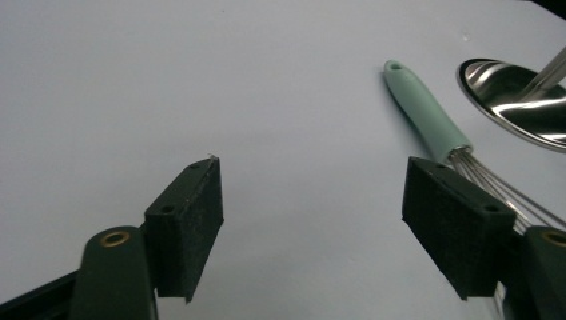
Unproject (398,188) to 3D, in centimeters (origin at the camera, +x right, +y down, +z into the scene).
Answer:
(7.8, 1.9, 19.6)

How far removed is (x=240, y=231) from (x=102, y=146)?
102mm

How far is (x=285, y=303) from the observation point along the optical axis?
138 millimetres

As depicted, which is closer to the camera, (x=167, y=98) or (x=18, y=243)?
(x=18, y=243)

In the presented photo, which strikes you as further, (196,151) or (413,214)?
(196,151)

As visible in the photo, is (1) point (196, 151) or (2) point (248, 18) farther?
(2) point (248, 18)

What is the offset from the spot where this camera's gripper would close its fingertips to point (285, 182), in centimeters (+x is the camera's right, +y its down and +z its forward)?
(-0.8, 0.6, 7.0)

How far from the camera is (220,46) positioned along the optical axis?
0.268m

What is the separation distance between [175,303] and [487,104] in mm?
311

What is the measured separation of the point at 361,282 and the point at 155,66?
21.7cm

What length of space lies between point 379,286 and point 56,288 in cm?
14.0

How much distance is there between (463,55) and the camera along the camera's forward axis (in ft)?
1.132

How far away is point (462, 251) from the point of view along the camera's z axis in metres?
0.074

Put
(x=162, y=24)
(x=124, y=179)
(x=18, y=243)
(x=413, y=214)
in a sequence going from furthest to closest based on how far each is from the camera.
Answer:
(x=162, y=24), (x=124, y=179), (x=18, y=243), (x=413, y=214)

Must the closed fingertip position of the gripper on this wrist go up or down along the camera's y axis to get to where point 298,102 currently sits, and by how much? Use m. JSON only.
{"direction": "up", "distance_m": 0.055}

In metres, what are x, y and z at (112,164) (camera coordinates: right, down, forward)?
(-0.100, 0.003, 0.169)

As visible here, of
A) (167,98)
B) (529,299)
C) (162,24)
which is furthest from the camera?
(162,24)

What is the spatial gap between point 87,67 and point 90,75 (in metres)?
0.011

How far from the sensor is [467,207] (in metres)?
0.071

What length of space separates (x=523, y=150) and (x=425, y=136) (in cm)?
10.8

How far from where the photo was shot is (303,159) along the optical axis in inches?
7.78

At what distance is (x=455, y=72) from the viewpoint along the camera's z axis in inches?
12.39

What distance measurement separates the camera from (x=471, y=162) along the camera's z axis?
0.190 meters

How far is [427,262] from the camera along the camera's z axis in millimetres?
166

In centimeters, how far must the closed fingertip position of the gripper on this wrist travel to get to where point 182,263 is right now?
5.8

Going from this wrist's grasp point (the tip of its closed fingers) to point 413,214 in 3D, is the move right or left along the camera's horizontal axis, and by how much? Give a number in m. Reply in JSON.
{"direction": "right", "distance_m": 0.033}

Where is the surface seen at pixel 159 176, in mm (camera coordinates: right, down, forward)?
(-72, 10, 169)
